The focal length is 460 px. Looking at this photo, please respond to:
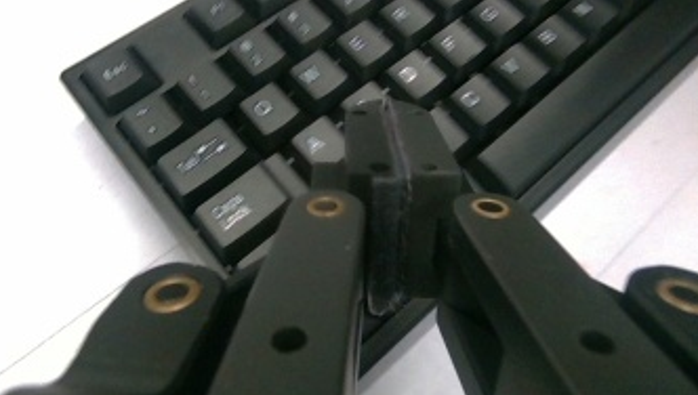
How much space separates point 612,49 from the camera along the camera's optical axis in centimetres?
14.9

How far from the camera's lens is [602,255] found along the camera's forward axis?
14.3 cm

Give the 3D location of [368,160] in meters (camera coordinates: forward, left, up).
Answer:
(0.081, -0.004, 0.007)

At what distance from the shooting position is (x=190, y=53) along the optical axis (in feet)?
0.472

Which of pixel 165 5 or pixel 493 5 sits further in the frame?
pixel 165 5

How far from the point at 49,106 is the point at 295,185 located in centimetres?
9.7

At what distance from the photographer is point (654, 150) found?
0.515ft

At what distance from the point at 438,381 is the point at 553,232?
0.195 feet

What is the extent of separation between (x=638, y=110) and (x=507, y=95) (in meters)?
0.044

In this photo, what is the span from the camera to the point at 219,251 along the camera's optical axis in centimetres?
12.1

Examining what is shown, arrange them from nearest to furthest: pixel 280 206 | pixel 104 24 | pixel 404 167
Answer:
pixel 404 167, pixel 280 206, pixel 104 24

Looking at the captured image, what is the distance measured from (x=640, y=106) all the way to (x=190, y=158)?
0.468ft

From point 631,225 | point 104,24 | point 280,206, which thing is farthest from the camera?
point 104,24

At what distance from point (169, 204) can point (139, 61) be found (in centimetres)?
4.9

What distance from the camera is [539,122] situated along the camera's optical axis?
0.138 m

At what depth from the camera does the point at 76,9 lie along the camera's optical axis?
0.170m

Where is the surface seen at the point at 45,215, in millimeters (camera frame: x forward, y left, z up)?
(142, 95, -5)

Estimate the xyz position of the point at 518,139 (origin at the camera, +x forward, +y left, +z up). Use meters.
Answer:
(0.136, -0.051, 0.017)

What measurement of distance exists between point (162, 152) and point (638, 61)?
0.505ft

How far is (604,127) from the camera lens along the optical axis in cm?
14.4

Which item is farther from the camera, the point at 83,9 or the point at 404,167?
the point at 83,9

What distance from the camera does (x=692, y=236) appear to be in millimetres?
146
